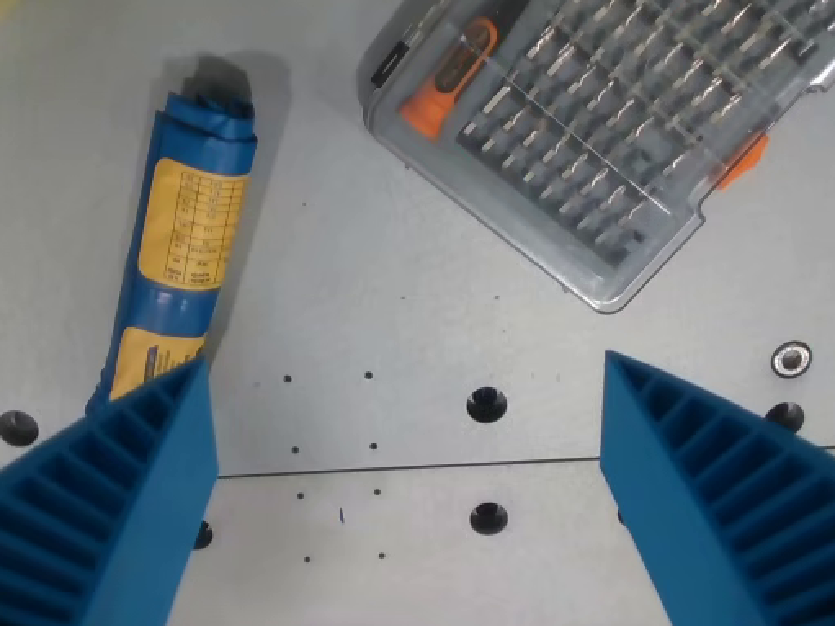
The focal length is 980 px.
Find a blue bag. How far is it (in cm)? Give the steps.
Pixel: (190, 234)
Opposite edges: (133, 237), (228, 260)
Apparent size = √((228 − 133)² + (260 − 237)²) = 98 px
Physical size ≈ 3.8 cm
Distance from the camera = focal length × physical size ÷ apparent size = 980 × 3.8 ÷ 98 = 38.0 cm
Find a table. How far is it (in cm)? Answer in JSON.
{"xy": [425, 291], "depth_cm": 42.3}
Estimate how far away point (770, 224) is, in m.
0.41
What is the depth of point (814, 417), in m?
0.45
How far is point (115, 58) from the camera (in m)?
0.38
